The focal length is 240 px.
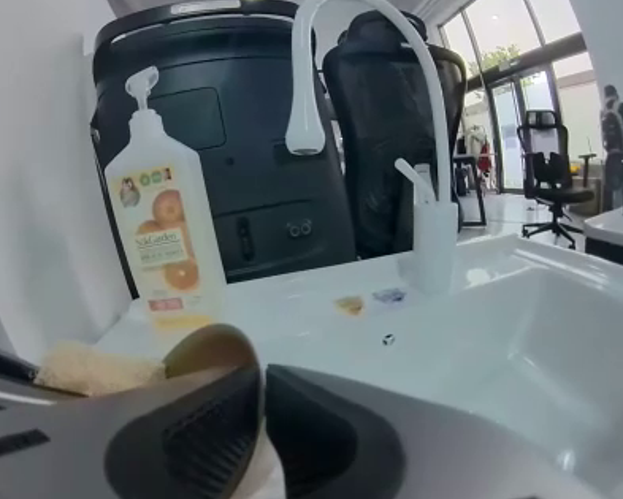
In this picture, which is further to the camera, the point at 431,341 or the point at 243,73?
the point at 243,73

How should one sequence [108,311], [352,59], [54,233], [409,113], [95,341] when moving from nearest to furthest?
[54,233]
[95,341]
[108,311]
[352,59]
[409,113]

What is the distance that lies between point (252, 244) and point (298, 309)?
0.215m

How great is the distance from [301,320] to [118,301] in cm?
30.1

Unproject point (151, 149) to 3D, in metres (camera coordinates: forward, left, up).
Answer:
(0.192, 0.154, 0.100)

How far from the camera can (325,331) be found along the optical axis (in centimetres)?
27.1

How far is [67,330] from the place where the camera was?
191mm

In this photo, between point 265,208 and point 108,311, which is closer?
point 108,311

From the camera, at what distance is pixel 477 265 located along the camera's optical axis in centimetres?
35.3

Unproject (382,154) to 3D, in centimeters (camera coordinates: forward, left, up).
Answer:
(71.2, -22.5, 29.1)

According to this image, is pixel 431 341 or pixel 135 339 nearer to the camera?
pixel 135 339

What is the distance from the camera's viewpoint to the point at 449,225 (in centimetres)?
28.6

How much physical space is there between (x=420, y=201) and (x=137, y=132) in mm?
339

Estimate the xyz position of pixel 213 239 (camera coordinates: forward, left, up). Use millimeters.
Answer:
(259, 112, 11)

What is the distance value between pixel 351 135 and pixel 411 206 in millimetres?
285

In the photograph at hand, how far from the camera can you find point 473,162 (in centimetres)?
291.4

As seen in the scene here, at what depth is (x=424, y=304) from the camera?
0.296 meters

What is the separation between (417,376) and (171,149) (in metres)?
0.377

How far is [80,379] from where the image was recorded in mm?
94

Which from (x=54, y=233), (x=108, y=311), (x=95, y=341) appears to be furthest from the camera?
(x=108, y=311)

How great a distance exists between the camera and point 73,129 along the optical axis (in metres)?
0.230

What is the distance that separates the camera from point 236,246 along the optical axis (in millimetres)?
456

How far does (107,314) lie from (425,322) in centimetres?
45.0
